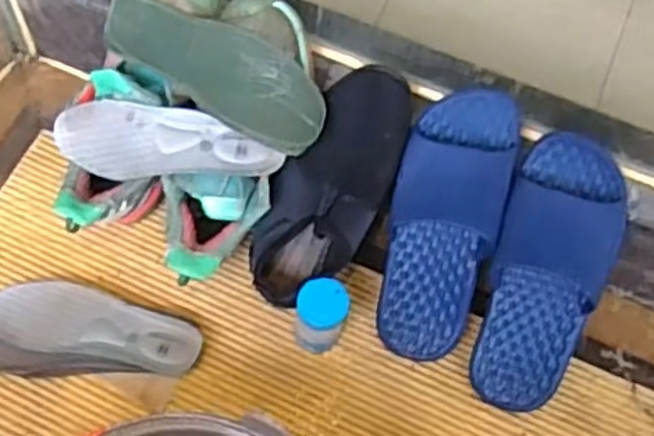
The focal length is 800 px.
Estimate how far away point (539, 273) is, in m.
0.742
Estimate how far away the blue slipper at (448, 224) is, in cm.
78.6
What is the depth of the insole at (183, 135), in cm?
78.9
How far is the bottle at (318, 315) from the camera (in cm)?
79.6
